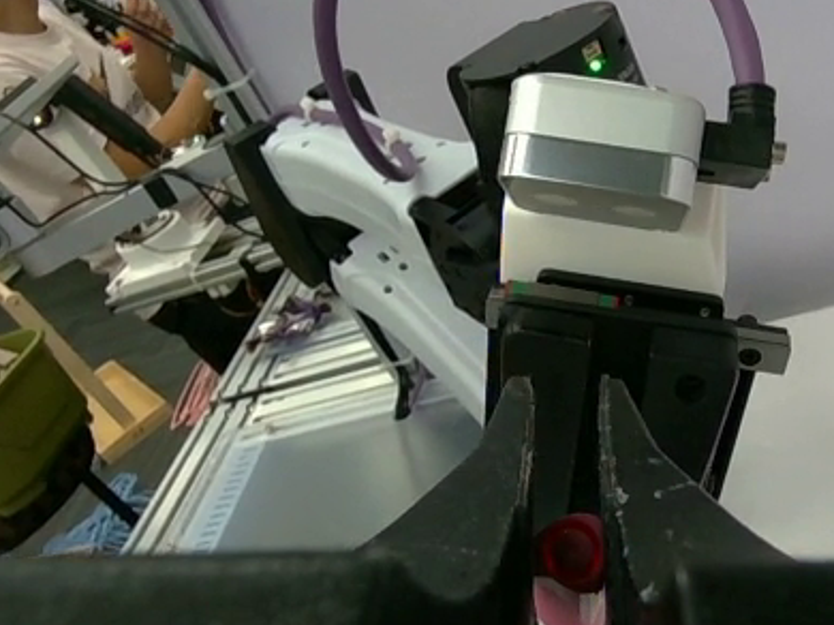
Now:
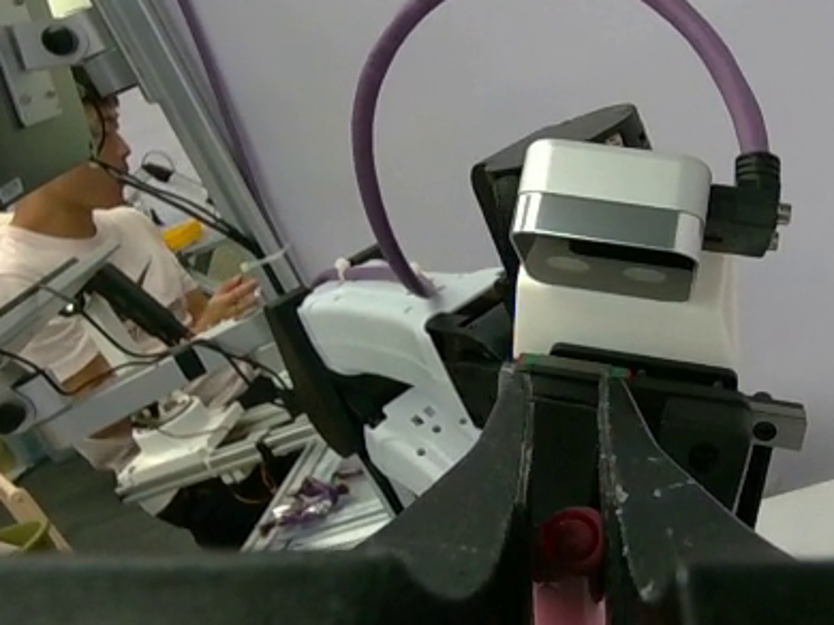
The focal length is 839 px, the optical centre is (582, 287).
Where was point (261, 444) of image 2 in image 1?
[245, 260]
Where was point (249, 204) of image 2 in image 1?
[208, 28]
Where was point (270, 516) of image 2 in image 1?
[256, 333]
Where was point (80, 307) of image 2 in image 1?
[48, 121]
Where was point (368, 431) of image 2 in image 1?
[334, 266]
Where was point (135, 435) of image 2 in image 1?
[119, 249]
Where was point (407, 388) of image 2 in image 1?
[373, 231]
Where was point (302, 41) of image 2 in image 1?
out of view
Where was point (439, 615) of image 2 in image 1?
on the gripper
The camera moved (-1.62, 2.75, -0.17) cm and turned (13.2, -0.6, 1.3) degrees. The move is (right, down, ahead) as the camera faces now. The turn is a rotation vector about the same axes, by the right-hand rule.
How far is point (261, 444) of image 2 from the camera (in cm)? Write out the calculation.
Same point in image 1: (245, 260)
Lens distortion: small
Corrected for the turn = (245, 260) rotated by (-13.2, 0.6, -1.3) degrees = (250, 463)
Disparity in y = 463 - 444 = 19 px
Pixels from centre = 463 - 287 = 176 px
Depth = (focal length * move down - pixels from centre * move ahead) / disparity = (839 * 2.75 - 176 * (-0.17)) / 19 = (2307.25 - (-29.92)) / 19 = 2337.17 / 19 = 123.0 cm
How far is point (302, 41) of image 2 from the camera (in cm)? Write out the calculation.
Same point in image 1: out of view, so can't triangulate
Depth by eye ~ 67.0 cm
